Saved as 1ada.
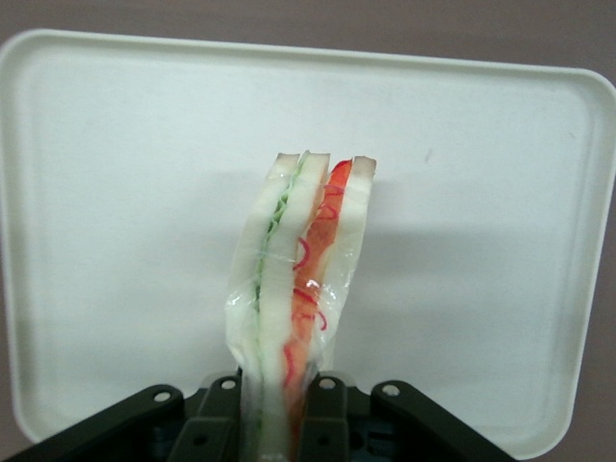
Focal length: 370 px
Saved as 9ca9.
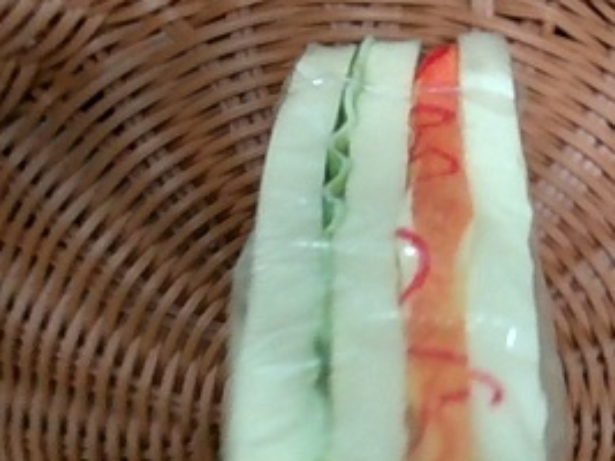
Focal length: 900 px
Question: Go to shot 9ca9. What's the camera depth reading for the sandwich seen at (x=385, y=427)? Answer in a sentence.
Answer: I'd estimate 14 cm.

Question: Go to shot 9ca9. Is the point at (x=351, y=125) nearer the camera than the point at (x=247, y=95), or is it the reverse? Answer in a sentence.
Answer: The point at (x=351, y=125) is in front.

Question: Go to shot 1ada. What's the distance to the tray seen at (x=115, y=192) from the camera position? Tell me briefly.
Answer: 23 cm.

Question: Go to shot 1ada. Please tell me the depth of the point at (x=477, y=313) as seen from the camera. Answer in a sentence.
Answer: It's roughly 25 cm from the lens.

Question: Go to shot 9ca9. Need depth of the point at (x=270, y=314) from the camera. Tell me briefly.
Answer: 16 cm.

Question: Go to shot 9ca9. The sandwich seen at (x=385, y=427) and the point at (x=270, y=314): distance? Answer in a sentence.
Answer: I'd say 3 cm.

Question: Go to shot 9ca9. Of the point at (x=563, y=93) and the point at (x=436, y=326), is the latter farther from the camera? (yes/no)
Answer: no

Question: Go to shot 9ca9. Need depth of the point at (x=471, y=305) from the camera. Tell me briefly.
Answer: Roughly 15 cm.

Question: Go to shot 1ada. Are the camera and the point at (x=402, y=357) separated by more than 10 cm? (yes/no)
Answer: yes

